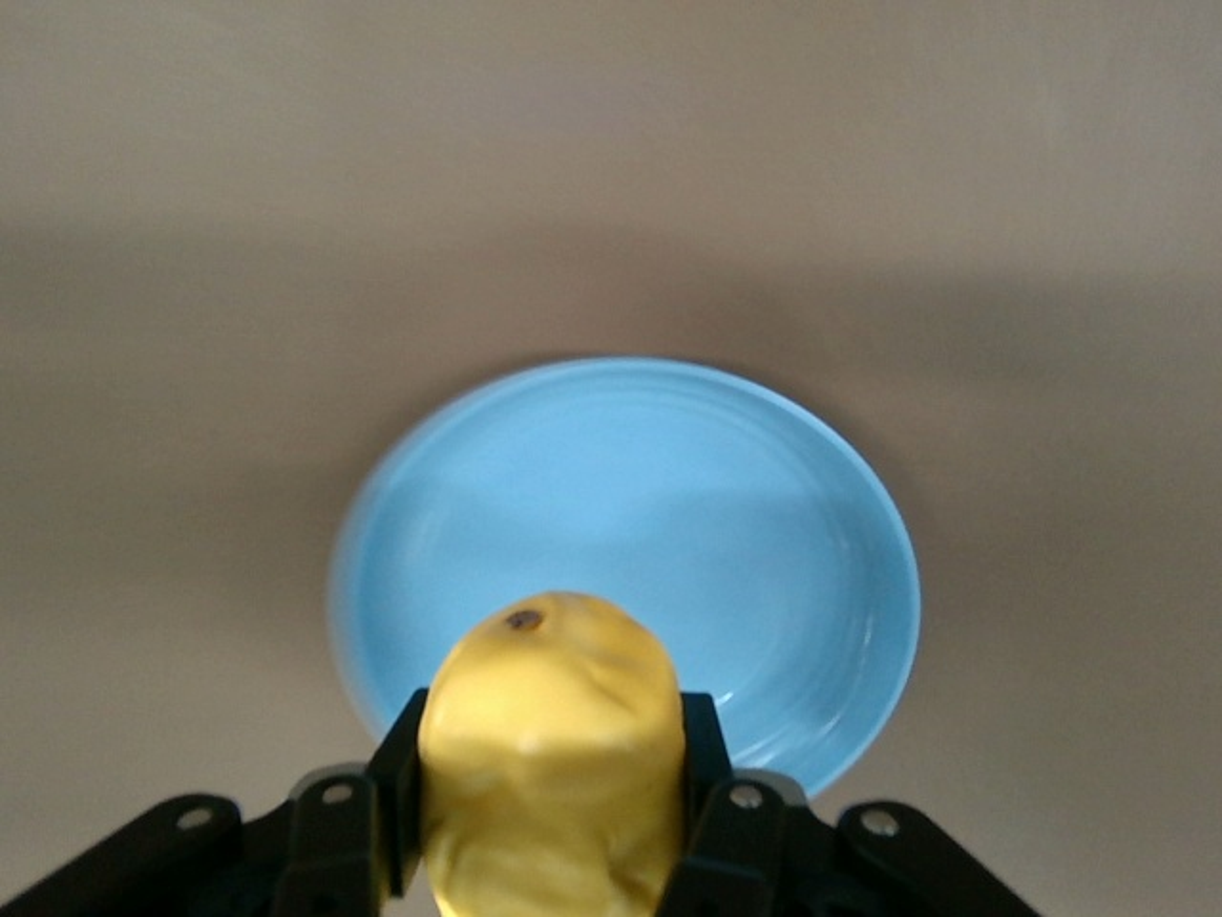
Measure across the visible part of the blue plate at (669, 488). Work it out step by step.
Actual size ≈ 19.2 cm
Opposite edges: (346, 523), (918, 601)
Size in pixels = √((918 - 346)² + (601 - 523)²) = 577 px
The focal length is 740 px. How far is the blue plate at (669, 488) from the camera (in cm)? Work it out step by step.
Distance = focal length · actual size / size in pixels = 740 · 19.2 / 577 = 24.6 cm
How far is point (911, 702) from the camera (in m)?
0.277
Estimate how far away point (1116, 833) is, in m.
0.295
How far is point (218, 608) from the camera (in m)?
0.271
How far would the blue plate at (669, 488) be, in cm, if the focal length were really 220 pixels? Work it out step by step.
Distance = focal length · actual size / size in pixels = 220 · 19.2 / 577 = 7.3 cm
